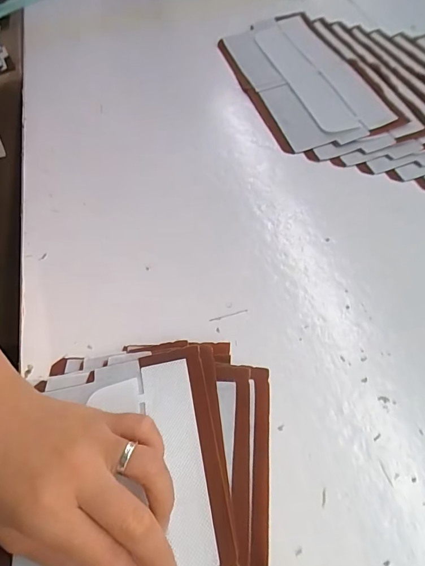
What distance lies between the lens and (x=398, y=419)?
0.775 feet

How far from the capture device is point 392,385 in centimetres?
24.7

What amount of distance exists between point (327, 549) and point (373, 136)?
336 mm

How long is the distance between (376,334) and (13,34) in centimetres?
66.8

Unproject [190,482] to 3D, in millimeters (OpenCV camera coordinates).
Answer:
(-13, 115, 215)

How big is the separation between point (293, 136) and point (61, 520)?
36.0 centimetres

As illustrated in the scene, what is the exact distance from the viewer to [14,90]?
51.5cm

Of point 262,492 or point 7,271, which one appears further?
point 7,271

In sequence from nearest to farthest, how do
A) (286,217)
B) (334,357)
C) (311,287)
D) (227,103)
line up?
1. (334,357)
2. (311,287)
3. (286,217)
4. (227,103)

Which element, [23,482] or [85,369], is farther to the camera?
[85,369]

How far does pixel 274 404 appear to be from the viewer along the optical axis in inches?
9.65

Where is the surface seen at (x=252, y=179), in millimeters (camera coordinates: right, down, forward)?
(39, -99, 357)

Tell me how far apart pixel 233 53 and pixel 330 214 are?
0.925 feet

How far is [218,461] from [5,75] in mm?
587

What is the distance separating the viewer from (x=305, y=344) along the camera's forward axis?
267 mm

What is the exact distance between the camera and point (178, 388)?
0.244 metres

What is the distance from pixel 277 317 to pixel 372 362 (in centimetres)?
7.1

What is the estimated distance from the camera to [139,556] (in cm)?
16.7

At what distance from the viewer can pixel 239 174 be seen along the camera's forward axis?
0.361m

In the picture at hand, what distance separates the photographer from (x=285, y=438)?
0.235 metres

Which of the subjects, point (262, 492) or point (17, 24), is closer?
point (262, 492)

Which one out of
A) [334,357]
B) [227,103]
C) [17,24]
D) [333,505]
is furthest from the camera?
[17,24]

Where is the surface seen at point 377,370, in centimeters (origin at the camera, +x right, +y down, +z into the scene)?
(11.2, 6.0, 25.3)
